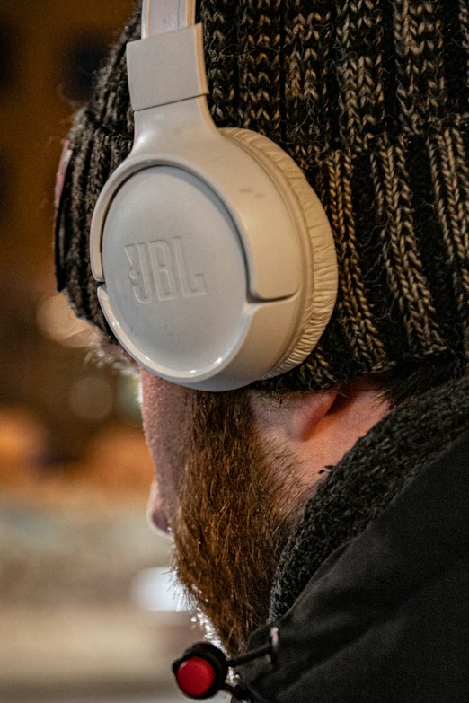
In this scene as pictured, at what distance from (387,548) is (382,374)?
0.70 feet

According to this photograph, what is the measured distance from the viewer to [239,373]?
810 mm

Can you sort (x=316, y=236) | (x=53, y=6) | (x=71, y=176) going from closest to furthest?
(x=316, y=236)
(x=71, y=176)
(x=53, y=6)

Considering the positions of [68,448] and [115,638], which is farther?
[68,448]

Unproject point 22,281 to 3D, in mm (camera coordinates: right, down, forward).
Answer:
(-2069, -672, 12074)

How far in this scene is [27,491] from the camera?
7.11 meters

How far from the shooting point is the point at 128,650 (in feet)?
25.0

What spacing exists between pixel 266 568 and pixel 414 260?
9.7 inches

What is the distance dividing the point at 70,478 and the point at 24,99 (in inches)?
337

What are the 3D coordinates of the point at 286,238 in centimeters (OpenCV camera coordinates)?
(3, -7, 78)

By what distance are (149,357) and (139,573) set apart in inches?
259

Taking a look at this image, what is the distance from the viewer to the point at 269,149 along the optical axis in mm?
809

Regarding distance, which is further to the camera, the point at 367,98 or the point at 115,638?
the point at 115,638

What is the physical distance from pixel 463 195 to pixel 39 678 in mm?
7092

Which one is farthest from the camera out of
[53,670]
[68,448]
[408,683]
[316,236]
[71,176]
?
[68,448]

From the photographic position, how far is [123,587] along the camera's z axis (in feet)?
24.1

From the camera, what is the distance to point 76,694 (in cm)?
752

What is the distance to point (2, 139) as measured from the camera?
1505 centimetres

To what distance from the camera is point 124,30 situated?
3.16ft

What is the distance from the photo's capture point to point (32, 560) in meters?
7.06

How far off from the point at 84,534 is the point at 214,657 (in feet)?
21.3

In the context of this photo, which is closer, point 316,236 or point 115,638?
point 316,236

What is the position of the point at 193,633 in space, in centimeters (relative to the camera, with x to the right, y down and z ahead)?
(-26, 180, 763)
